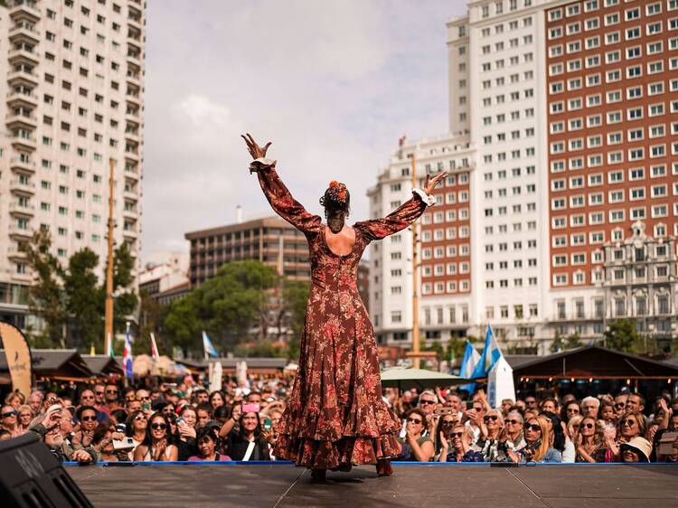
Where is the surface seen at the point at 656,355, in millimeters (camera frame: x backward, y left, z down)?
(-27406, -10596, 3391)

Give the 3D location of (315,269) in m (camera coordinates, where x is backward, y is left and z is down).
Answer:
(-6.06, 0.17, 0.12)

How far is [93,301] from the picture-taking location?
162 feet

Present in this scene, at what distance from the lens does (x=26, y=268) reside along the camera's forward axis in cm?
7206

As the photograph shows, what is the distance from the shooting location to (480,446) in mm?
8594

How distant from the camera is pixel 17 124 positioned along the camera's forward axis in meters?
74.2

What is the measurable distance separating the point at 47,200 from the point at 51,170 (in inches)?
115

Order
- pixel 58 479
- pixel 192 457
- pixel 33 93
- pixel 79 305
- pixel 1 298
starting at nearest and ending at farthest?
1. pixel 58 479
2. pixel 192 457
3. pixel 79 305
4. pixel 1 298
5. pixel 33 93

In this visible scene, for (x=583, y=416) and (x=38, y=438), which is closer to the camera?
(x=38, y=438)

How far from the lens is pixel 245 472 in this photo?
237 inches

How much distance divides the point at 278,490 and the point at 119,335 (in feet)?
223

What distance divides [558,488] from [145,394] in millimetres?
9471

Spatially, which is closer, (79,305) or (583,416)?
(583,416)

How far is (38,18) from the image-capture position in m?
76.8

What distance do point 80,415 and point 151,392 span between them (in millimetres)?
7501

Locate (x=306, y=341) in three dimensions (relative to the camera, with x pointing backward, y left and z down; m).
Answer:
(-5.85, 0.23, 0.62)

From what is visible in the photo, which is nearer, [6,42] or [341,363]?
[341,363]

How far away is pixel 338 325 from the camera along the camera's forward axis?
5852 mm

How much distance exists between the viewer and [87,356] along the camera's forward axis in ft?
88.6

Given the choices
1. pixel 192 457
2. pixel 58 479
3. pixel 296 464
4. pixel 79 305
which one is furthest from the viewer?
pixel 79 305

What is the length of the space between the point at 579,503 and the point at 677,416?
473 cm

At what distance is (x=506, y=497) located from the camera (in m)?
4.68

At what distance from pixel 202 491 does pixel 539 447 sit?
4.21m
